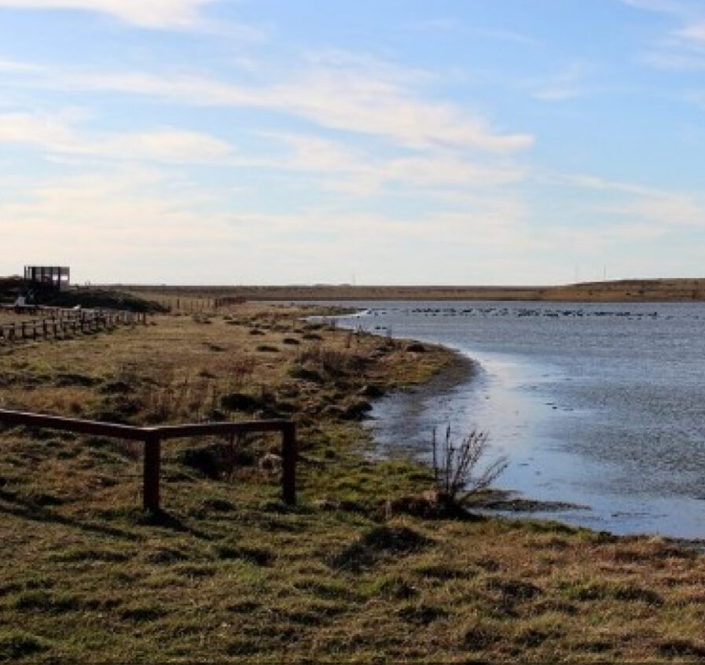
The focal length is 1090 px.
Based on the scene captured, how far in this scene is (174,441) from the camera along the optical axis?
17.6m

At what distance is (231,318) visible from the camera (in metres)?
78.3

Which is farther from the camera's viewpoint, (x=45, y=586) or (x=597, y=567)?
(x=597, y=567)

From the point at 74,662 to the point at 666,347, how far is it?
203ft

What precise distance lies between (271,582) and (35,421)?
15.2 ft

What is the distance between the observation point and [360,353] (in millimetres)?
50762

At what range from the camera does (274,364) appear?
4059 cm

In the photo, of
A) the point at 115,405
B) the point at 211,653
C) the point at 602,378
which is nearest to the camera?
the point at 211,653

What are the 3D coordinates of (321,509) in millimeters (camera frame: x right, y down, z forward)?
(-368, 2132, 13135)

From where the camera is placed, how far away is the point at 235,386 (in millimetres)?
30395

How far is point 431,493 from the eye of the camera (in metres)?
14.5

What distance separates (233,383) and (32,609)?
23165 mm

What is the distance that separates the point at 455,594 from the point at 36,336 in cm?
3432

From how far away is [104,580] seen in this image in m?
9.03

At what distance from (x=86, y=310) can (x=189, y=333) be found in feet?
30.3

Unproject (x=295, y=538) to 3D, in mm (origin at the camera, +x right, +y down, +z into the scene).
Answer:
(-587, 2112, 11183)

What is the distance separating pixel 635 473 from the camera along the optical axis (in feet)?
68.4

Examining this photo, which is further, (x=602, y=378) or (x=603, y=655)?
(x=602, y=378)

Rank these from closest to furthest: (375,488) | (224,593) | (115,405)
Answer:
(224,593) < (375,488) < (115,405)

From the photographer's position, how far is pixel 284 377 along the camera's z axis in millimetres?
35499

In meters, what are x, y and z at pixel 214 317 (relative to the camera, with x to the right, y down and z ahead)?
(-10.04, -1.11, 79.17)

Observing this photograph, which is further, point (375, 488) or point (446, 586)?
point (375, 488)

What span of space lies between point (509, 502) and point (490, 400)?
58.2 ft
